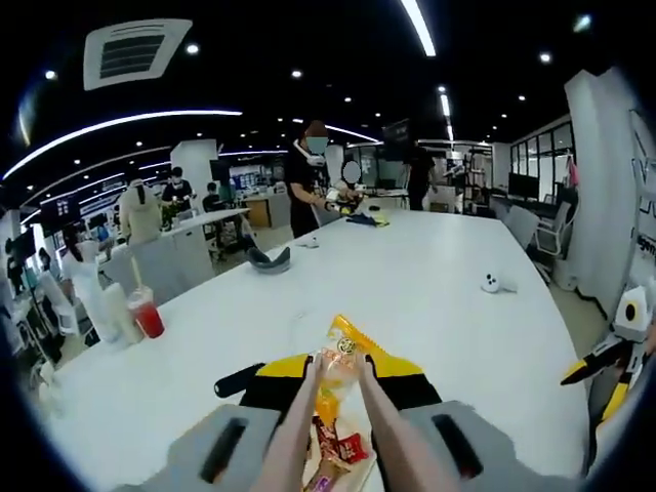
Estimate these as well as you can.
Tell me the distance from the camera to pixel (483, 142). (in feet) 15.8
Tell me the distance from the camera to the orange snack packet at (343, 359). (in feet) 0.4
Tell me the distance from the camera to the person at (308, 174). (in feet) 4.6
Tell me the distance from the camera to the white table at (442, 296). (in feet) 1.8
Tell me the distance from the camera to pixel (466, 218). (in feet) 4.5
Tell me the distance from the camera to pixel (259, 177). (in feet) 18.1
